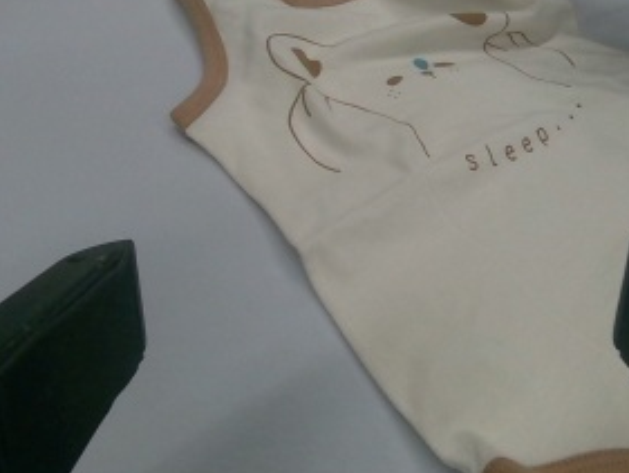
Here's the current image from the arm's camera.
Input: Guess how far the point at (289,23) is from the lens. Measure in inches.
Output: 11.4
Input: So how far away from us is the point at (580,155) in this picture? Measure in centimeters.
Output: 23.9
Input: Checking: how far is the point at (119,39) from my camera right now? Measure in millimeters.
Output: 268
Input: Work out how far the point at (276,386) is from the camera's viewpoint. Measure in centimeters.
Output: 14.8
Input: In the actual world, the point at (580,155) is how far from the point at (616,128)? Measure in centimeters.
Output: 4.1
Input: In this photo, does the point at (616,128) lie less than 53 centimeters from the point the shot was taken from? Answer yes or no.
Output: Yes.
